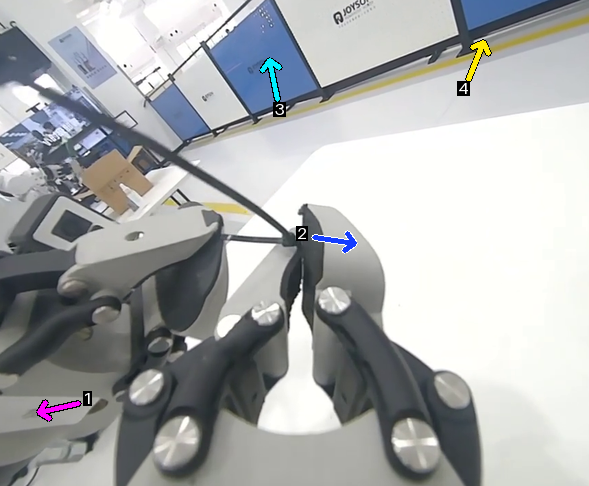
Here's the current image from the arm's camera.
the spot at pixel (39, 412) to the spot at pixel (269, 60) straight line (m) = 3.5
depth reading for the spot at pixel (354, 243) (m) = 0.1
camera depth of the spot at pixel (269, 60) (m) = 3.1
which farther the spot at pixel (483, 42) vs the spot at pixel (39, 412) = spot at pixel (483, 42)
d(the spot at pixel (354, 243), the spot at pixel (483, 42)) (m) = 2.5
